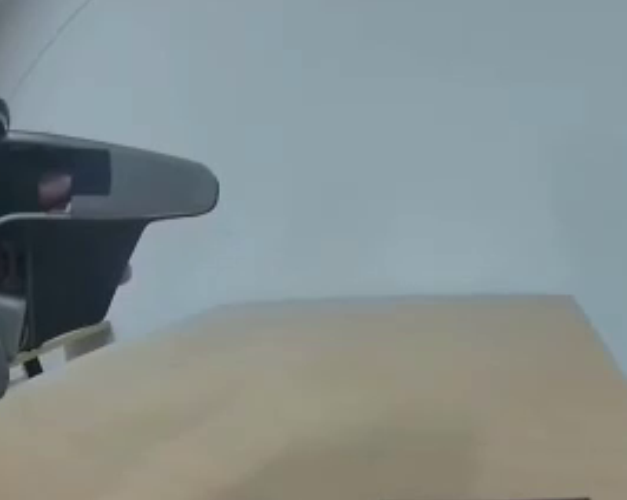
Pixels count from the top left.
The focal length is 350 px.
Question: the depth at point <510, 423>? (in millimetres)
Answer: The camera is 222 millimetres from point <510, 423>.

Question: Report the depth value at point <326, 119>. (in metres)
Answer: 0.870 metres from the camera.

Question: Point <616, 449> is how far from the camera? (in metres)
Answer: I'd estimate 0.160 metres.

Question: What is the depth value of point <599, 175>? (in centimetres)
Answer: Estimated at 57.7 centimetres.

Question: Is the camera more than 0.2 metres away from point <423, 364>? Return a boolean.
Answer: true

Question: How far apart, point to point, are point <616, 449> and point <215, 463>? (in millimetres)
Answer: I get 301 millimetres.

